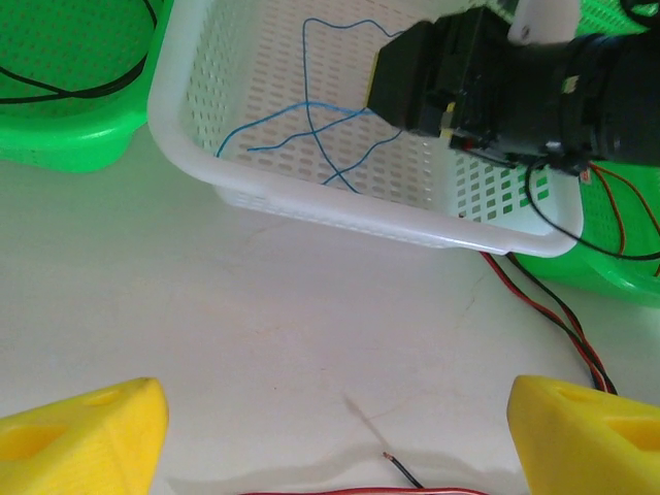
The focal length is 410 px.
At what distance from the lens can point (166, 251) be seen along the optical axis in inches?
10.63

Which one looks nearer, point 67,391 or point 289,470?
point 67,391

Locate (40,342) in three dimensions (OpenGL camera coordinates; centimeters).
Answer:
(-16.6, -5.5, -23.0)

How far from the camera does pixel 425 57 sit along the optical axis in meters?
0.219

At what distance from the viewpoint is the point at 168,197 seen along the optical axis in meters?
0.283

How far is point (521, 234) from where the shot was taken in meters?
0.238

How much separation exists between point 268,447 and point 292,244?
0.447ft

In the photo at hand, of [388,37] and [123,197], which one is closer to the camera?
[123,197]

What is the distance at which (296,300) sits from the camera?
0.288 m

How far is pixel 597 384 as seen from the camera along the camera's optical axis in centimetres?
34.8

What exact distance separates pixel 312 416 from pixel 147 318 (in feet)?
0.404

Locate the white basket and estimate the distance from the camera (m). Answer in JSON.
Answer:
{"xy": [309, 212], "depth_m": 0.202}

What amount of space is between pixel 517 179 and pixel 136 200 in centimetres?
27.2

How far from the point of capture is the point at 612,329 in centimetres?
37.9

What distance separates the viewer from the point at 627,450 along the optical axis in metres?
0.060

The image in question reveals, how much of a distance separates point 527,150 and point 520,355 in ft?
0.651

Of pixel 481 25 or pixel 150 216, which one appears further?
pixel 150 216

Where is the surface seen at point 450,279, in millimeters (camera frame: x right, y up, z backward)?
(100, -28, -338)
